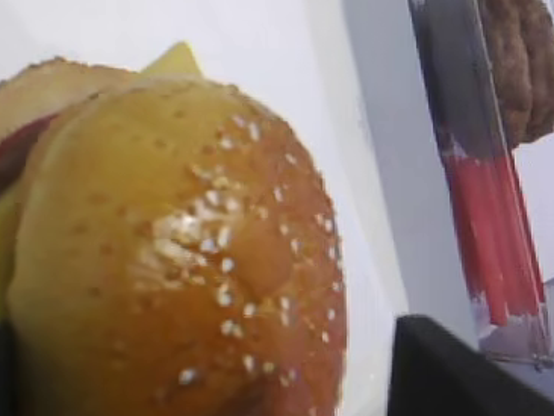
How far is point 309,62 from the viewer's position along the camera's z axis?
294mm

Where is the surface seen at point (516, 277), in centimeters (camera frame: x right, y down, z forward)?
(10.0, 2.9, 32.6)

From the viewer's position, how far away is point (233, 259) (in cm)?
10.8

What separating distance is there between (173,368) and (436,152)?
0.233m

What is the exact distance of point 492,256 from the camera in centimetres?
32.7

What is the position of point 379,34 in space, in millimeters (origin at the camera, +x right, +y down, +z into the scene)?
(42, -72, 317)

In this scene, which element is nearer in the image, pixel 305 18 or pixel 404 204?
pixel 305 18

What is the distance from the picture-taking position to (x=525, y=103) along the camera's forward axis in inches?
12.28

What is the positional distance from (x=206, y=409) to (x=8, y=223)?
0.149 ft

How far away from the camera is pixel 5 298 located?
0.117m

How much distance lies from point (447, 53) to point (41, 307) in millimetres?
247

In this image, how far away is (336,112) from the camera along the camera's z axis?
0.306 metres

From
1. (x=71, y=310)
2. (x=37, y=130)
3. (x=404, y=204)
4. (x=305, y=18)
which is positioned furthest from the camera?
(x=404, y=204)

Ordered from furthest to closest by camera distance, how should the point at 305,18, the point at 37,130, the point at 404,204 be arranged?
the point at 404,204, the point at 305,18, the point at 37,130

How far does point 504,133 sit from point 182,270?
234 millimetres

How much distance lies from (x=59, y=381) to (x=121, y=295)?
0.017 meters

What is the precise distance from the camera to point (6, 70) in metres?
0.181

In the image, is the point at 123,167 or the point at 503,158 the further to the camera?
the point at 503,158

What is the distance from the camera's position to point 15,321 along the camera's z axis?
0.361ft

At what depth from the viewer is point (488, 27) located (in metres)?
0.304

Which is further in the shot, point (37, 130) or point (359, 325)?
point (359, 325)

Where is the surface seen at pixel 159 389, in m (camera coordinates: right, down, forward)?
(-0.017, 0.026, 0.103)
